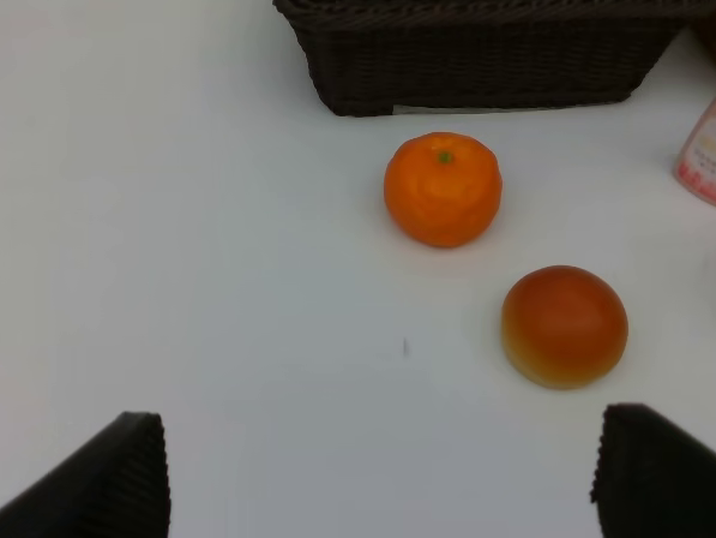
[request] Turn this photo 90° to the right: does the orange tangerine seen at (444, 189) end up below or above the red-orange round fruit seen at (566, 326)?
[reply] Above.
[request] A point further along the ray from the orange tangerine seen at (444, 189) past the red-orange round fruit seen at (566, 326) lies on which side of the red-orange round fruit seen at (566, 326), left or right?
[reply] Right.
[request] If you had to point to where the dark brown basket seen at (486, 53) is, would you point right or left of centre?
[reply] Right.
